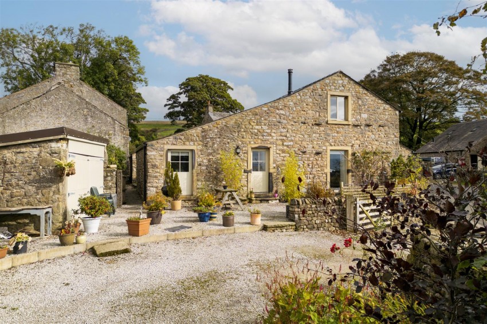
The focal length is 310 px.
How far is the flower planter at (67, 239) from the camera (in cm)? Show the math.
Opposite edges: (58, 239), (75, 239)
Actual span: about 34.5 cm
Span in pixels = 75 - 58 = 17 px
Distance from the camera = focal length * actual span / span in pixels = 310 * 34.5 / 17 = 629.1 cm
